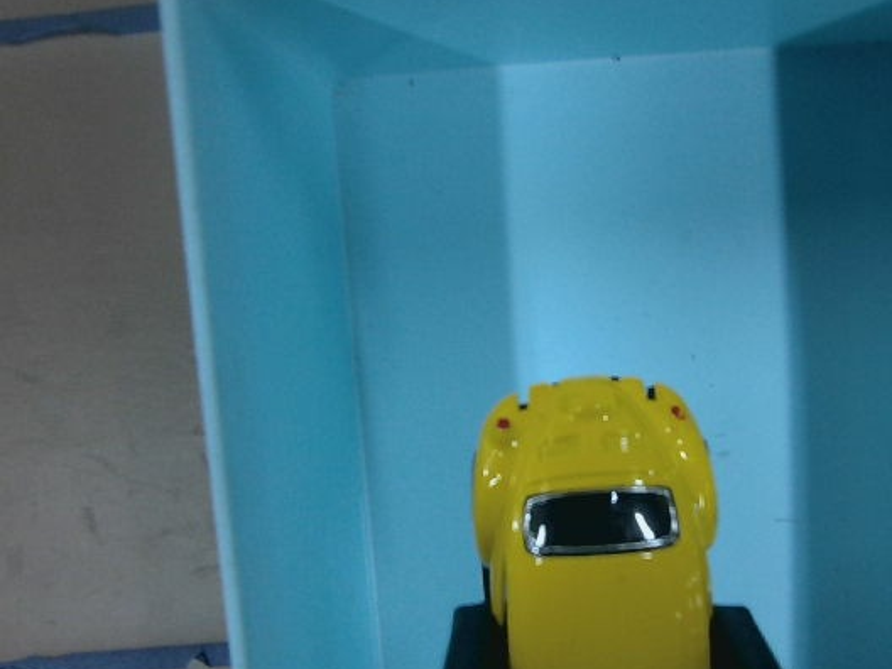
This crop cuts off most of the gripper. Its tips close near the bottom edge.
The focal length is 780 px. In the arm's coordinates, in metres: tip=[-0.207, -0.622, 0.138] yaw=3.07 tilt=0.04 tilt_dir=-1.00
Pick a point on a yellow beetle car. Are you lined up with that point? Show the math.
Yellow beetle car: at (595, 495)
Where the gripper would land: (603, 656)
Gap right in the picture ≈ -0.003 m
Gap up in the picture ≈ 0.038 m
Picture right, in the arm's axes = (cos(yaw), sin(yaw)) = (cos(3.07), sin(3.07)) = (-0.997, 0.072)
Picture up, in the arm's axes = (-sin(yaw), cos(yaw)) = (-0.072, -0.997)
Move = gap right * picture right + gap up * picture up = -0.003 * (-0.997, 0.072) + 0.038 * (-0.072, -0.997) = (0.000, -0.038) m
Goal = tip + move = (-0.207, -0.622) + (0.000, -0.038) = (-0.207, -0.660) m
Distance to move = sqrt(0.000^2 + (-0.038)^2) = 0.038 m
Lined up (within 0.02 m)? 0.038 >= 0.02, so no
